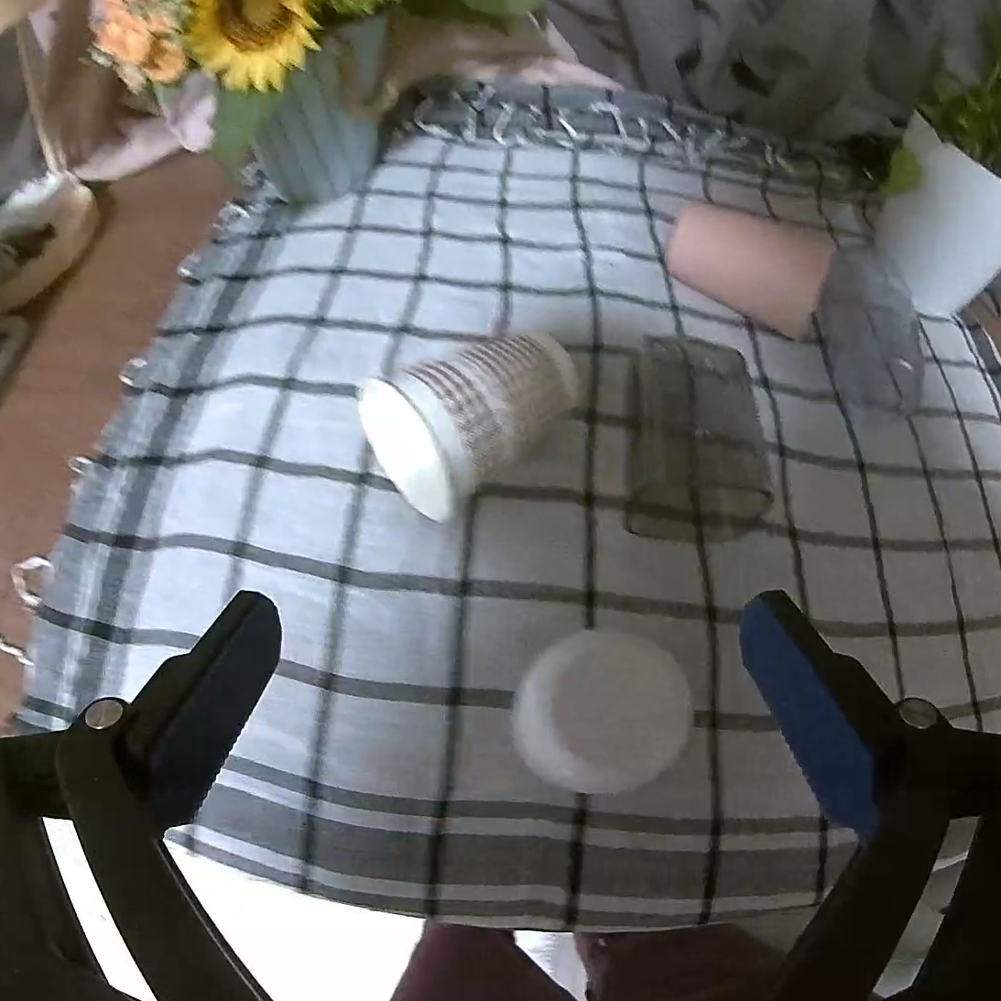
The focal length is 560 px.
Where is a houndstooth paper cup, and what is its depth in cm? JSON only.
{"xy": [448, 423], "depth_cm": 23.8}
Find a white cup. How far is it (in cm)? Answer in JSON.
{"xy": [605, 712], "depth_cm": 17.5}
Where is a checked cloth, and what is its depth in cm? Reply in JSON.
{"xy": [376, 778], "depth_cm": 21.0}
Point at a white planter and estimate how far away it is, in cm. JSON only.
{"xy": [956, 229], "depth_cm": 32.2}
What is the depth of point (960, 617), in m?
0.247
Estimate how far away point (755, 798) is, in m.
0.203
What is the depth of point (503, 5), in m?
0.360
